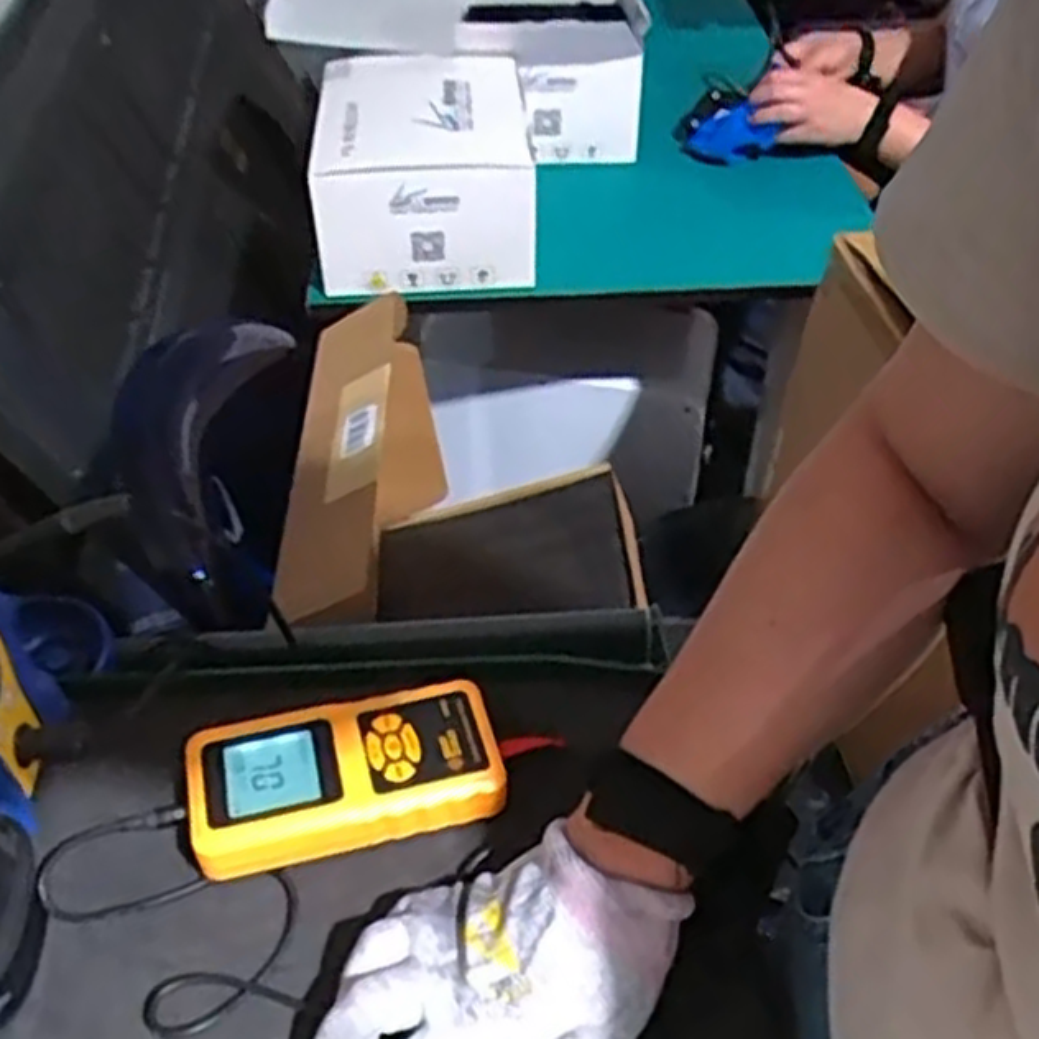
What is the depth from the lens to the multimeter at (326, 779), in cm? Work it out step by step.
Edges: (186, 812), (497, 742)
Physical size across the view ≈ 15.1 cm
Size in the image = sqrt((497 - 186)^2 + (812 - 742)^2) = 319 px
Focal length ≈ 1080 px
Depth = focal length * physical size / size in the image = 1080 * 15.1 / 319 = 51.1 cm
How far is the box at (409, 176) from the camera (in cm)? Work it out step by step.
Edges: (422, 56), (422, 295)
Physical size across the view ≈ 23.7 cm
Size in the image = 295 - 56 = 239 px
Depth = focal length * physical size / size in the image = 1080 * 23.7 / 239 = 107.1 cm
